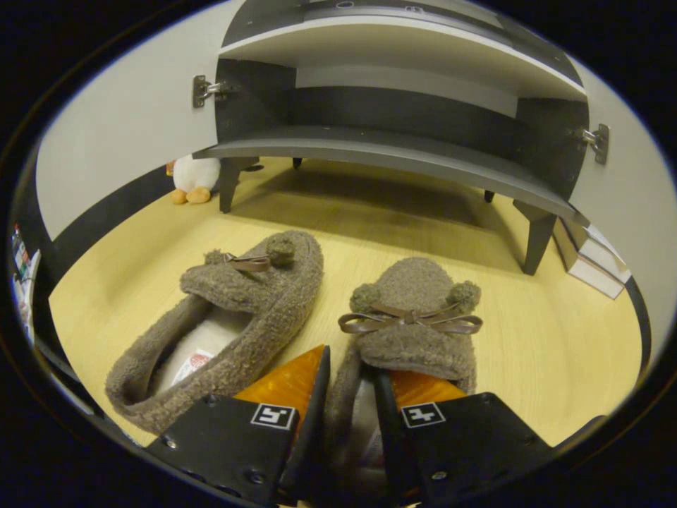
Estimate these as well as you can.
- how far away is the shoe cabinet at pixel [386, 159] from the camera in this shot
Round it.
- That's 0.19 meters.
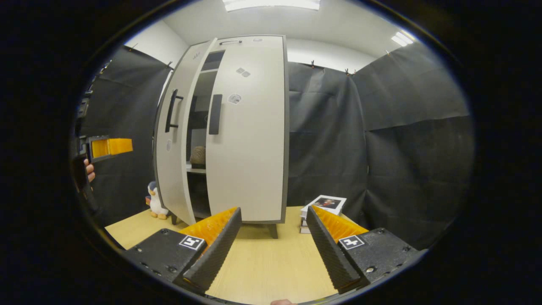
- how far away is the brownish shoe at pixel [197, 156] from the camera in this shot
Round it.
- That's 0.41 meters.
